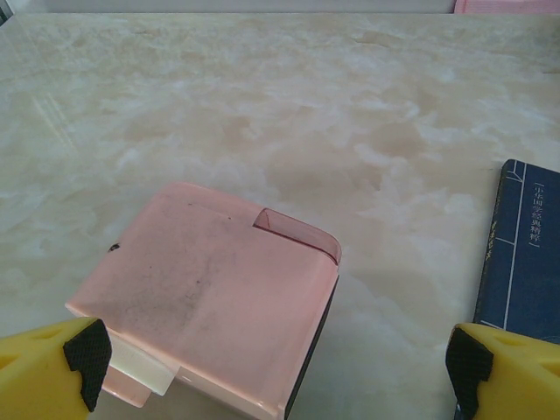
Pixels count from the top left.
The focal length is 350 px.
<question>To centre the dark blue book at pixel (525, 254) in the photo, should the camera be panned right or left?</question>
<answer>right</answer>
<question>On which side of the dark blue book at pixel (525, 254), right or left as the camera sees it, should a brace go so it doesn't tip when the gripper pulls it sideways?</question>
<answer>left</answer>
